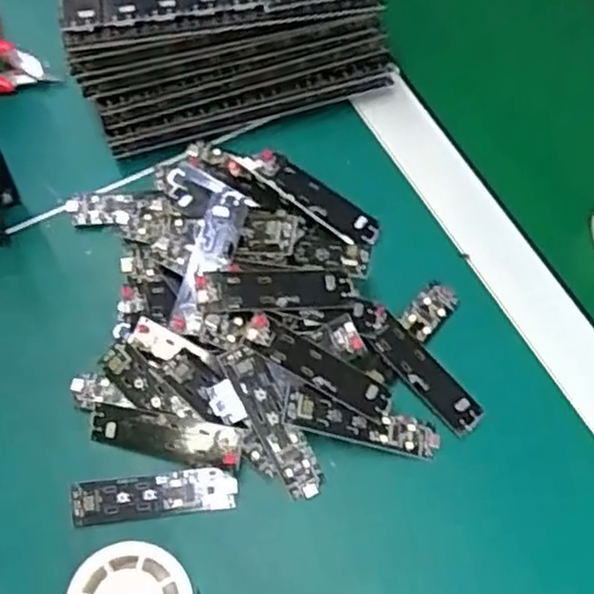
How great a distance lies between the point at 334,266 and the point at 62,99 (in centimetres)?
25.2

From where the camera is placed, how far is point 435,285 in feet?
1.465

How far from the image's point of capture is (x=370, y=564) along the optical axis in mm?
393

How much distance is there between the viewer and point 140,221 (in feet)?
1.530

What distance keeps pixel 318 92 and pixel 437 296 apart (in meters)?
0.171

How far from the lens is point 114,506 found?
1.223 feet

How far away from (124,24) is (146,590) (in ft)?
1.116

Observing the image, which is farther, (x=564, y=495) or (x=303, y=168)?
(x=303, y=168)

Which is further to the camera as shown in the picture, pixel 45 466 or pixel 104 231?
pixel 104 231

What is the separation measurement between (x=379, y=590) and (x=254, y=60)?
35.0 centimetres

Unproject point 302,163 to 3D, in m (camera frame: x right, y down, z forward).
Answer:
(0.004, -0.082, 0.481)

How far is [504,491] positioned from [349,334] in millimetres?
128

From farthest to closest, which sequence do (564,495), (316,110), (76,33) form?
(316,110) → (76,33) → (564,495)

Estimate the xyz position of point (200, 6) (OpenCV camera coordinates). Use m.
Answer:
(-0.060, -0.171, 0.467)

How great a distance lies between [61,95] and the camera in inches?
21.01

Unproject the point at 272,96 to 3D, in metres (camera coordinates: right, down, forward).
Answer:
(-0.017, -0.130, 0.508)

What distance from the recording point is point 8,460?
427mm

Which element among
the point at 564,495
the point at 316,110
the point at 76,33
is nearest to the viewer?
the point at 564,495

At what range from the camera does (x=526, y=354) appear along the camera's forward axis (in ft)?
1.387

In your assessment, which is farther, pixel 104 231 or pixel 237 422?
pixel 104 231

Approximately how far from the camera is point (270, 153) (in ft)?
1.572

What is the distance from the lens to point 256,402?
38.4 centimetres

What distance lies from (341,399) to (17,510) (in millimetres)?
214
